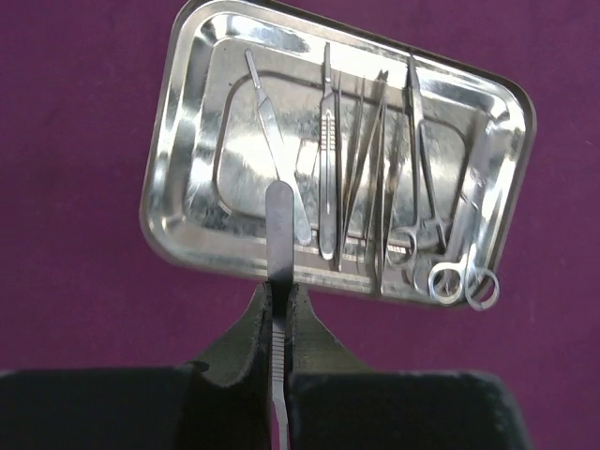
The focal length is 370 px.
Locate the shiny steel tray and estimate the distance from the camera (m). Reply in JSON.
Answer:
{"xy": [173, 122], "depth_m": 0.216}

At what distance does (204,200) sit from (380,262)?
0.407 feet

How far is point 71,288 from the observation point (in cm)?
22.1

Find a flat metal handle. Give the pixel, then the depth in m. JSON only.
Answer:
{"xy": [279, 211], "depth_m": 0.140}

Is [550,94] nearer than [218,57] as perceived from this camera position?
No

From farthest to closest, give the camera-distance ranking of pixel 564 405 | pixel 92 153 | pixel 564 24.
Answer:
1. pixel 564 405
2. pixel 564 24
3. pixel 92 153

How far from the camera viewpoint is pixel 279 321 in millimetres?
102

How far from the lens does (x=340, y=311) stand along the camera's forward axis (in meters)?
0.255

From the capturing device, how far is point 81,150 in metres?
0.211

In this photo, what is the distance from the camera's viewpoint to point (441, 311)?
0.270m

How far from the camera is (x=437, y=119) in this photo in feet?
0.810

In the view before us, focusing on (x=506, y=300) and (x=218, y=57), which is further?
(x=506, y=300)

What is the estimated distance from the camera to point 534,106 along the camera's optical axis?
260 mm

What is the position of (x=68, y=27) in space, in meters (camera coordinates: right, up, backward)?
(-0.132, 0.111, -0.201)

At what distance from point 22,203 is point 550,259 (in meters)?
0.364

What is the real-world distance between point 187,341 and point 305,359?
7.35 inches

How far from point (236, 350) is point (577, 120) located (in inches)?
12.07

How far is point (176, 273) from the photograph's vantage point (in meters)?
0.231

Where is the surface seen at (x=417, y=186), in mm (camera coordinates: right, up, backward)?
(76, 29, -250)
